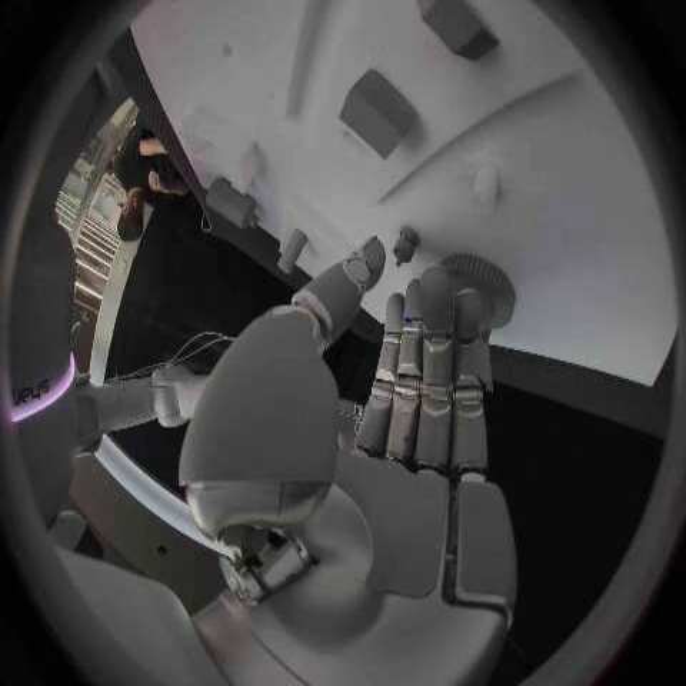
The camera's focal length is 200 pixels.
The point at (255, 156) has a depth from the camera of 4.7in.
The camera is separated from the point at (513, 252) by 3.0in.
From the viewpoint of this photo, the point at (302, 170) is 4.6in away.
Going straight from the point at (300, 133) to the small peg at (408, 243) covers 3.5in.
